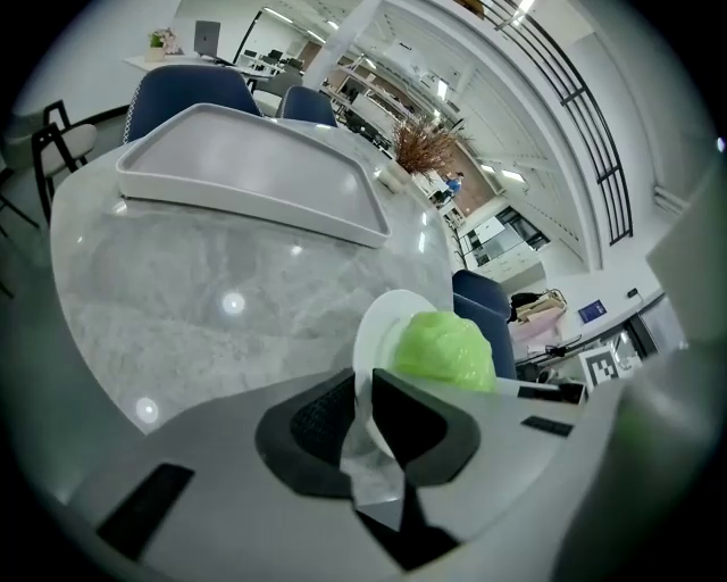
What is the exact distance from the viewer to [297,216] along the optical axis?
0.600 feet

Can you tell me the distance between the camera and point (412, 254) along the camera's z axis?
0.367 metres

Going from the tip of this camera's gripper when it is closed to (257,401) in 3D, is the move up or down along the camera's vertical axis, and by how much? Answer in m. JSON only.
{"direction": "down", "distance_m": 0.030}

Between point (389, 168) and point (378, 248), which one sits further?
point (389, 168)

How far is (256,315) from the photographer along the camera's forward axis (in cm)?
12.8

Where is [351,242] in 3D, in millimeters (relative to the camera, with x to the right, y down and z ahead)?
(-15, -65, 249)

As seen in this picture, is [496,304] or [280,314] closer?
[280,314]

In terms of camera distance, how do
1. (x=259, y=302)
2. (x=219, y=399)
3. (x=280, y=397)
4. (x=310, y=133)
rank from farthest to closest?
(x=310, y=133)
(x=259, y=302)
(x=280, y=397)
(x=219, y=399)

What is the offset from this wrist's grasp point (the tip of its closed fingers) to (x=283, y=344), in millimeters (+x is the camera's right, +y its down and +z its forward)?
(-73, -5, 21)

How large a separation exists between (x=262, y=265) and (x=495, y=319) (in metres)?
0.489

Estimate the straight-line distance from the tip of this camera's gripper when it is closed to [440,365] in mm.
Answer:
50

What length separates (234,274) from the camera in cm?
13.0

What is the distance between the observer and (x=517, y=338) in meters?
2.232

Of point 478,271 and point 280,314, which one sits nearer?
point 280,314

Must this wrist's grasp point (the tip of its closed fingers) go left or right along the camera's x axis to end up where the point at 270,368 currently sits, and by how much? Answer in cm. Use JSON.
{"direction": "left", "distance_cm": 7.8}

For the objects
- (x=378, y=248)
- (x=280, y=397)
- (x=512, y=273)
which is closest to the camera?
(x=280, y=397)

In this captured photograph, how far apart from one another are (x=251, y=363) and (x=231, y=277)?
0.241 feet

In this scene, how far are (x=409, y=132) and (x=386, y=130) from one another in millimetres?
2371

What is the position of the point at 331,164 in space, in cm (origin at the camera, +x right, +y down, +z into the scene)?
(-6.4, -25.6, 31.2)

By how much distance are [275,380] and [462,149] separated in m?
7.469

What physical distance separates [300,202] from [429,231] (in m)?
0.468

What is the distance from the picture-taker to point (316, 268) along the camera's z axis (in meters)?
0.189

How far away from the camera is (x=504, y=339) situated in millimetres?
316

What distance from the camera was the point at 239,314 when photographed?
0.120m

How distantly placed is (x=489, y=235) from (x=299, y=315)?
6.314 metres

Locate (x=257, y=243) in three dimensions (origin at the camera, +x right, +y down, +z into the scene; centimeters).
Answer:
(-10.6, -4.4, 15.6)

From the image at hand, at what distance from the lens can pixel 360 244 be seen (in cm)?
26.1
